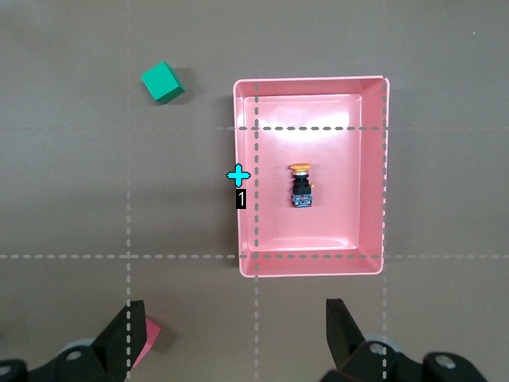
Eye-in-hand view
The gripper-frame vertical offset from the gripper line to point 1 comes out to forty-seven millimetres up.
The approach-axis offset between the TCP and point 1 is three hundred fifty-eight millimetres.
